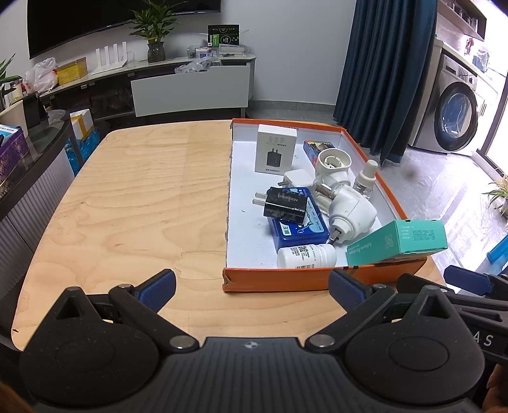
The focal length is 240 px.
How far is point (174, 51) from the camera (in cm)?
104.8
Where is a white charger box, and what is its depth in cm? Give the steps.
Position in the image: (275, 149)
Endpoints: (256, 148), (293, 152)
Span in pixels = sqrt((293 - 256)^2 + (152 - 148)^2) = 37 px
Real span: about 5.0 cm
Distance from the camera = focal length * real span / span in pixels = 240 * 5.0 / 37 = 32.4 cm
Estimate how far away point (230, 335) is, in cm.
17.5
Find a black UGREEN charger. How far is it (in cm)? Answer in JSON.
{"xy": [285, 202], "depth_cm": 22.4}
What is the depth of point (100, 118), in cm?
97.1
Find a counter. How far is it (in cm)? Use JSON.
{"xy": [133, 202], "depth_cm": 28.0}
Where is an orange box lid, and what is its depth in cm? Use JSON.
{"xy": [285, 279], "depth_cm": 18.6}
